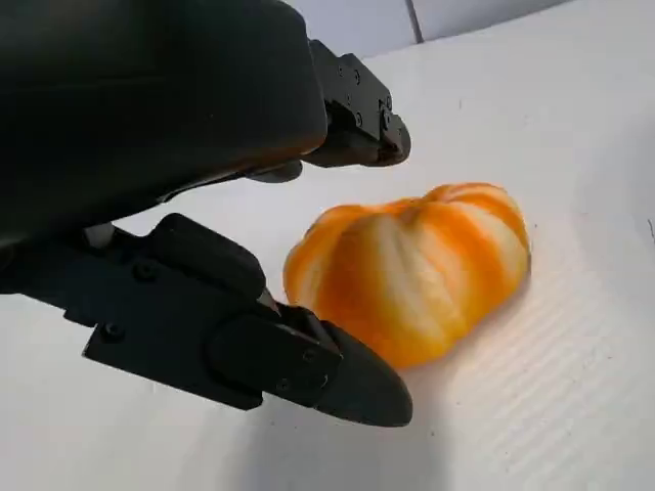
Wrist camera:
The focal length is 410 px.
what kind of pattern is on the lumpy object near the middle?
it has alternating orange and pale cream stripes.
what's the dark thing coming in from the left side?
a black robot gripper
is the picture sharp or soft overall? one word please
soft
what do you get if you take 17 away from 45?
45 minus 17 is 28.
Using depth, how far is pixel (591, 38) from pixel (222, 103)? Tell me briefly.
Around 362 mm.
